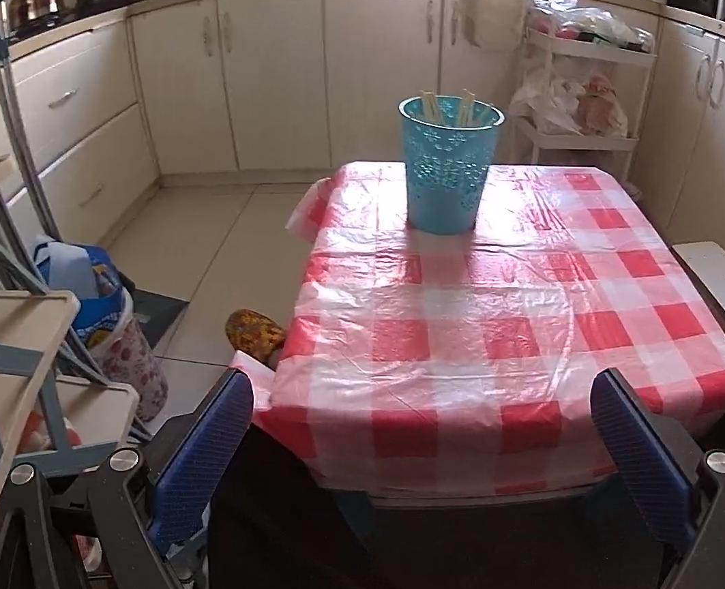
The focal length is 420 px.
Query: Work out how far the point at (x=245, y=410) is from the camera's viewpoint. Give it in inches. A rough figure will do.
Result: Roughly 5 in from the viewpoint.
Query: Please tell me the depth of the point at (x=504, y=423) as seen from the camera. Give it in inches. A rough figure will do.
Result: Close to 13 in.
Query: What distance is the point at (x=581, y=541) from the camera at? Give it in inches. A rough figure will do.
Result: I'd say 23 in.
